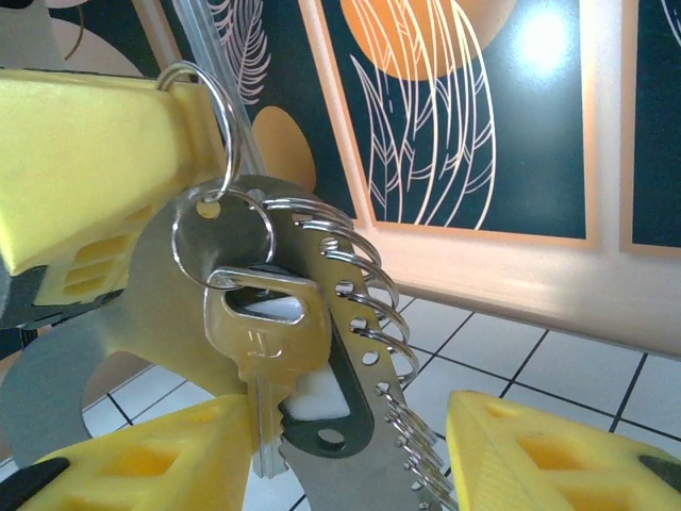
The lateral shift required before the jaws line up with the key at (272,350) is 1.7 centimetres left.
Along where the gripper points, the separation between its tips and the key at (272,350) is 0.9 centimetres.
